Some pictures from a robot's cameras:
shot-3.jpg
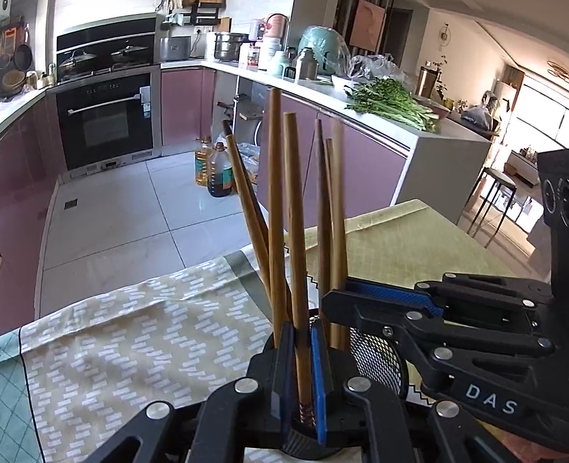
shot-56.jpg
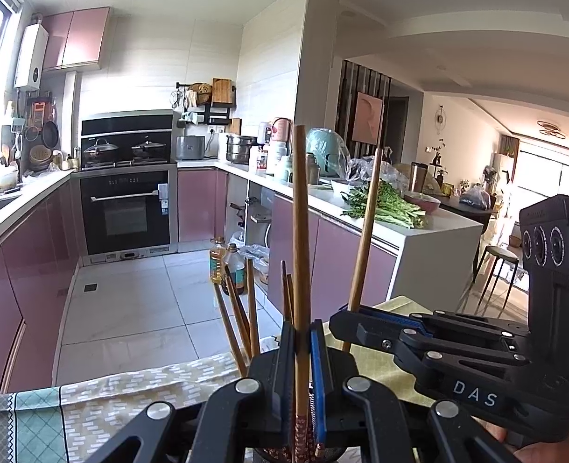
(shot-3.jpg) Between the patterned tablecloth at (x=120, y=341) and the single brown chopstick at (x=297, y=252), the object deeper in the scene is the patterned tablecloth.
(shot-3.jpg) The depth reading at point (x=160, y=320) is 0.26 m.
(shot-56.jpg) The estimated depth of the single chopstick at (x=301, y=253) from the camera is 0.12 m.
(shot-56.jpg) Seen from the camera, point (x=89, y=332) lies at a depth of 1.33 m.
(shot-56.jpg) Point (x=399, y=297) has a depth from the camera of 0.58 m.
